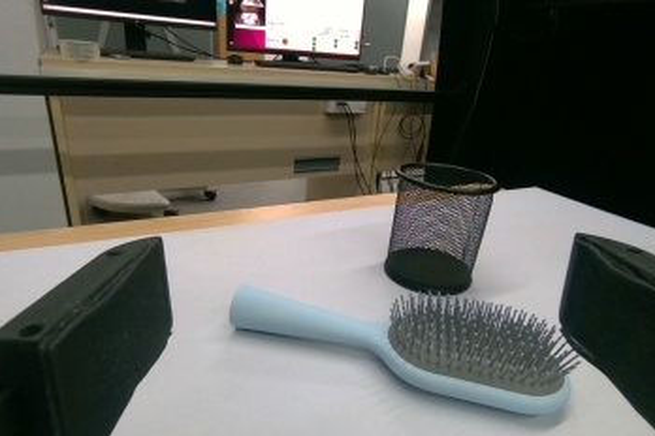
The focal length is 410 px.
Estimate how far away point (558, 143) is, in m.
1.21
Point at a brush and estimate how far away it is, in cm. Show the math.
Location: (473, 350)
Edge pixels: (236, 292), (567, 373)
Apparent size = sqrt((567 - 236)**2 + (373 - 292)**2) = 341 px
Actual size ~ 21.5 cm
Distance = focal length * actual size / apparent size = 410 * 21.5 / 341 = 25.9 cm
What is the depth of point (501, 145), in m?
1.42
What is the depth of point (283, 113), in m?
1.54
